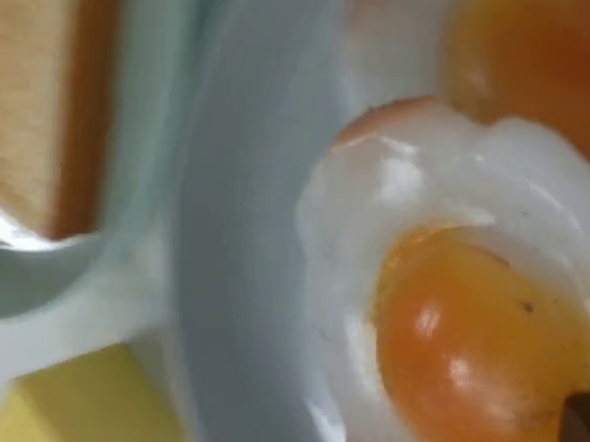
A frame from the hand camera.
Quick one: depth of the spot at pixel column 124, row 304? 249 millimetres.
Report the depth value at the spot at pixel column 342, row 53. 180 millimetres.
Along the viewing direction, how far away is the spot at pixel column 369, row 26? 175 millimetres.
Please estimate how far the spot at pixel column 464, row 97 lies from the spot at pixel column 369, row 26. 23 millimetres.
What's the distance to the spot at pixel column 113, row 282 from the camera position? 250 millimetres.
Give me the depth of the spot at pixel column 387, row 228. 127 millimetres.
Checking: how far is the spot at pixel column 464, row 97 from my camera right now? 167 millimetres.
